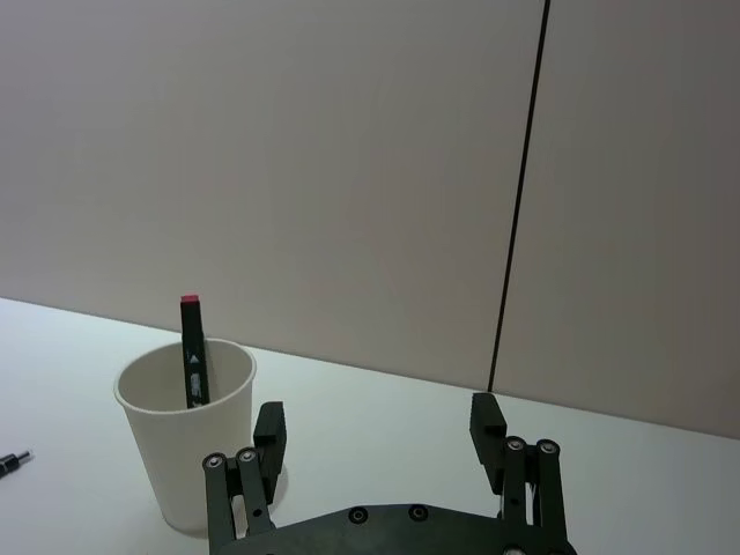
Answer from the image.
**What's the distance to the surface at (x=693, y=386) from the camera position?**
It's about 40.9 centimeters away.

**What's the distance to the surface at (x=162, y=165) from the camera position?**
It's about 49.7 centimeters away.

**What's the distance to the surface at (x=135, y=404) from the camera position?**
It's about 29.9 centimeters away.

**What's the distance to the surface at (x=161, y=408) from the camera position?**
It's about 32.4 centimeters away.

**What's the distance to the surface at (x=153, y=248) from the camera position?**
It's about 54.3 centimeters away.

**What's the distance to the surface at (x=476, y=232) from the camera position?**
It's about 42.2 centimeters away.

